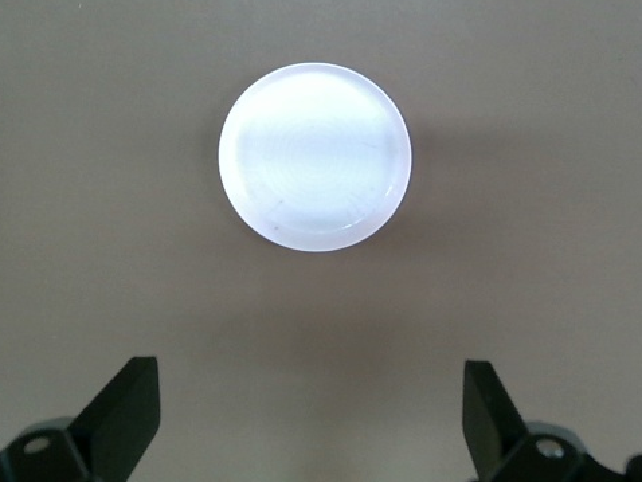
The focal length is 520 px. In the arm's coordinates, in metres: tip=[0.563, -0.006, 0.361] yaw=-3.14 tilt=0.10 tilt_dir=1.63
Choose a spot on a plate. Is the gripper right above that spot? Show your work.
Plate: pixel (314, 151)
Spot straight below the gripper: (333, 165)
Gap right in the image ≈ -0.018 m
Gap up in the image ≈ 0.015 m
Image right, in the arm's axes = (cos(yaw), sin(yaw)) = (cos(-3.14), sin(-3.14)) = (-1.000, -0.002)
Image up, in the arm's axes = (-sin(yaw), cos(yaw)) = (0.002, -1.000)
Move = gap right × image right + gap up × image up = -0.018 × (-1.000, -0.002) + 0.015 × (0.002, -1.000) = (0.018, -0.015) m
New position = tip + move = (0.563, -0.006) + (0.018, -0.015) = (0.581, -0.021) m
Length of the move = √(0.018² + (-0.015)²) = 0.023 m
Lined up (within 0.02 m)? 0.023 ≥ 0.02, so no
